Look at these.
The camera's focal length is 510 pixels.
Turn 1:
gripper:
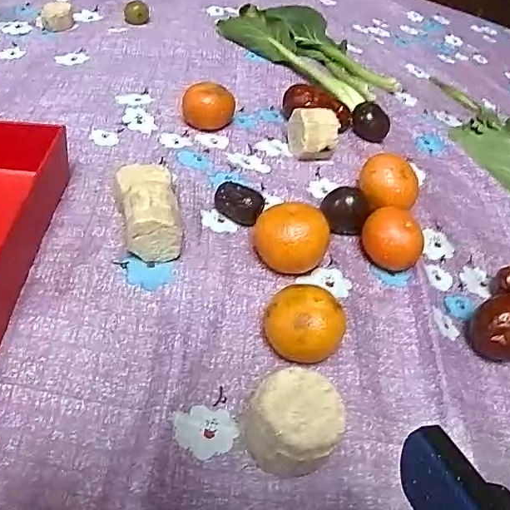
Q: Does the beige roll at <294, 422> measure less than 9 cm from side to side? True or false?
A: True.
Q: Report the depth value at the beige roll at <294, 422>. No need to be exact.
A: 16 cm.
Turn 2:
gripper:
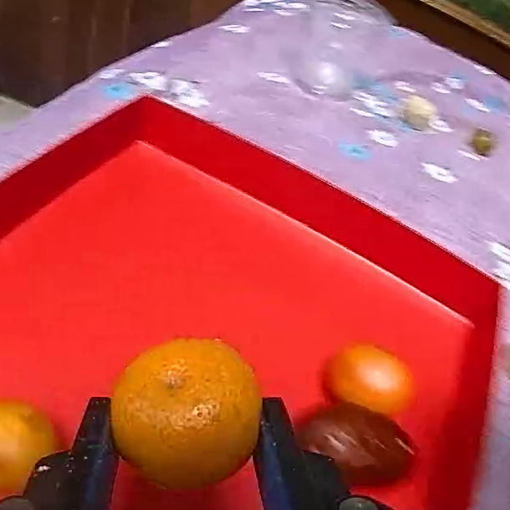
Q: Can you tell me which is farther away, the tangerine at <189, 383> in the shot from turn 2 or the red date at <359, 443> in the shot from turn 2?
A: The red date.
